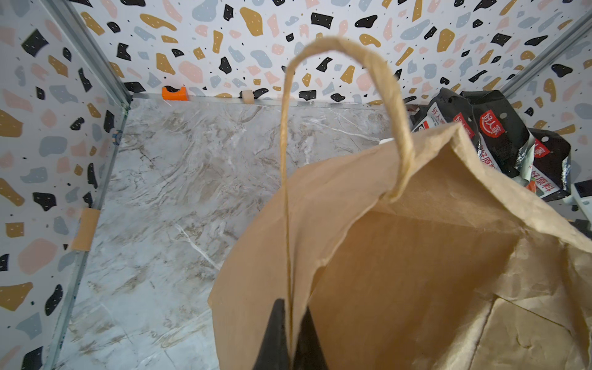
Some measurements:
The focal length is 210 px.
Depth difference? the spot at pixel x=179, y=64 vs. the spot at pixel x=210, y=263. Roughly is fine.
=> approximately 10 cm
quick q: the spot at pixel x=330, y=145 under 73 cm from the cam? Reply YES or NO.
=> YES
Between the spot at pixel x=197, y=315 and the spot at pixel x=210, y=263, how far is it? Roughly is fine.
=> approximately 9 cm
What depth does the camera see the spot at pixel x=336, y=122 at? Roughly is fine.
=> approximately 62 cm
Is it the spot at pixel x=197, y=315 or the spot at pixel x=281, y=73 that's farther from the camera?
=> the spot at pixel x=281, y=73
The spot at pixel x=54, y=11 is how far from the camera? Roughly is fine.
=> approximately 39 cm
